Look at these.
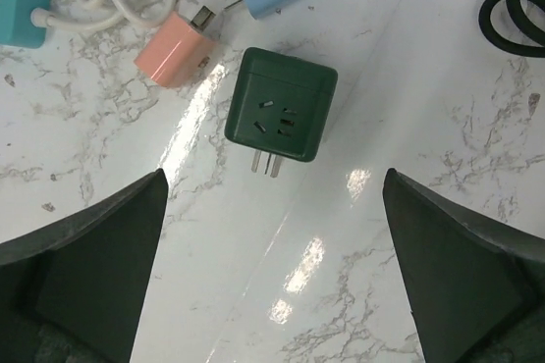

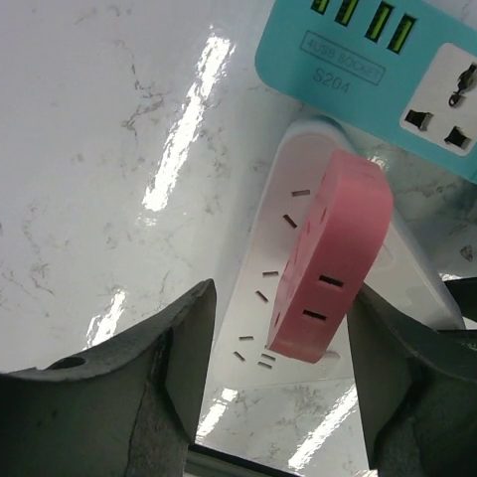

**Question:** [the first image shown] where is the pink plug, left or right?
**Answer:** Left

